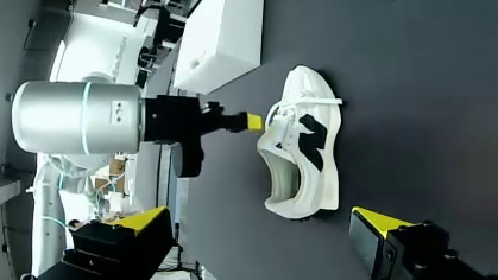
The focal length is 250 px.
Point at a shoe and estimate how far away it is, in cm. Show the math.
Pixel: (303, 122)
Endpoints: (258, 141), (333, 144)
Span in pixels = sqrt((333 - 258)**2 + (144 - 141)**2) = 75 px
Actual span ~ 13.2 cm
Distance from the camera = focal length * actual span / span in pixels = 250 * 13.2 / 75 = 44.0 cm
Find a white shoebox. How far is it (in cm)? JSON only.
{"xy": [221, 43], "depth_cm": 61.9}
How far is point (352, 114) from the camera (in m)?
0.42
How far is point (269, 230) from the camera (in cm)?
55.1
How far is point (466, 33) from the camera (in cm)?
25.6
